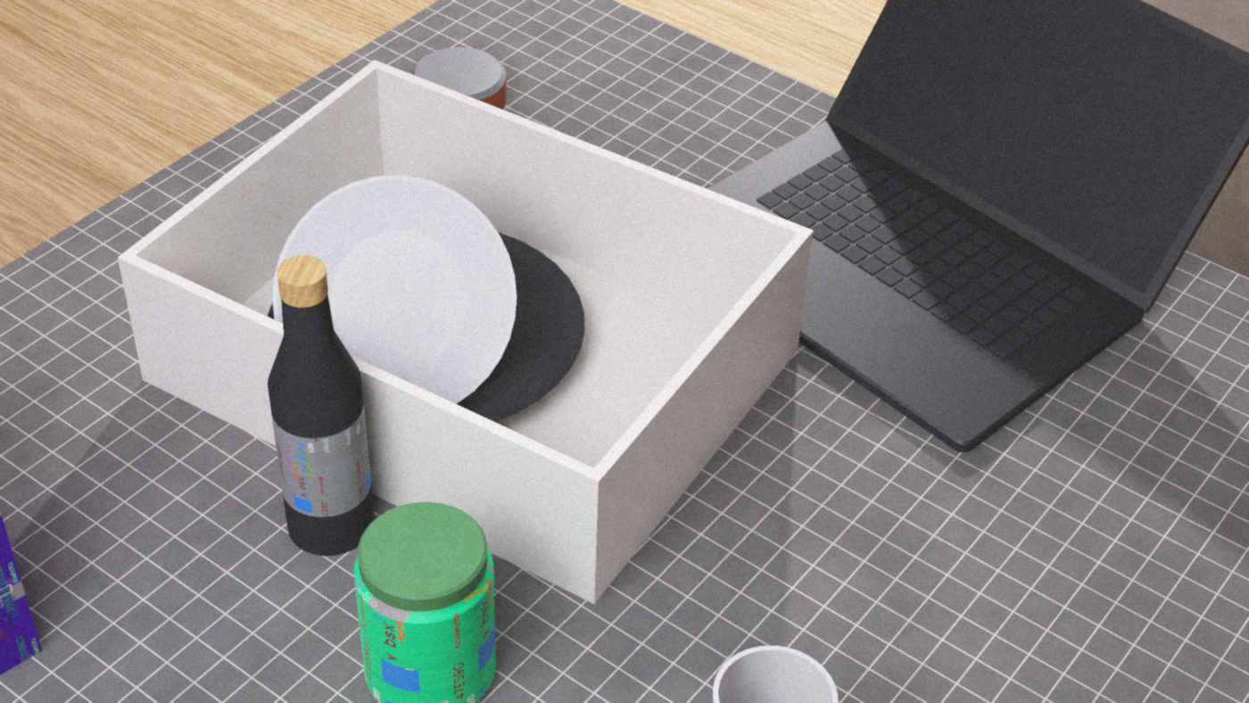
[INFO] the bottle located at (318, 418) camera range: 1.16 metres
[INFO] direct distance the laptop located at (1001, 195)–the jar located at (425, 606): 0.68 metres
[INFO] further back: pixel (85, 397) or pixel (839, 70): pixel (839, 70)
[INFO] the plate located at (411, 280) z-depth: 1.33 metres
[INFO] the laptop located at (1001, 195) or the jar located at (425, 606) farther away: the laptop
[INFO] pixel (91, 476) depth estimate: 1.29 metres
